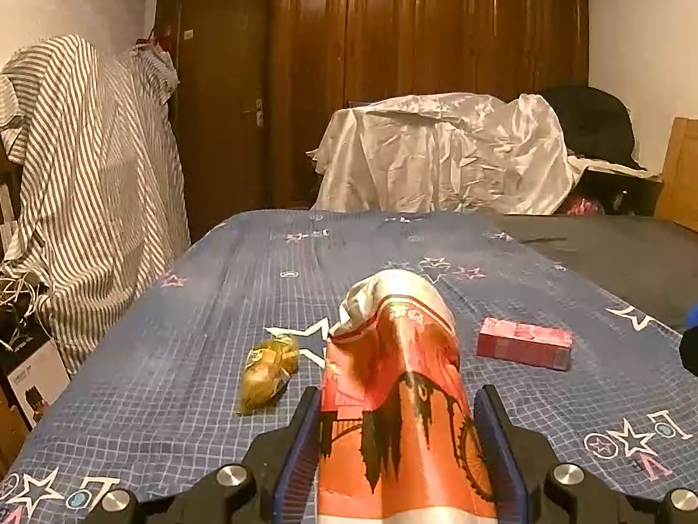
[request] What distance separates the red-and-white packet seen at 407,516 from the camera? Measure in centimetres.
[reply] 7.7 cm
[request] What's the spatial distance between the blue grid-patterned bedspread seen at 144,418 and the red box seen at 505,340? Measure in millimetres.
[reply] 452 mm
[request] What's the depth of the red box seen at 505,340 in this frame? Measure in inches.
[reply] 20.7 in
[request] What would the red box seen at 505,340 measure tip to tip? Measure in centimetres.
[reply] 12.7 cm
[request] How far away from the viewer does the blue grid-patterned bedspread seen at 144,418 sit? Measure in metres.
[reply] 0.353 m
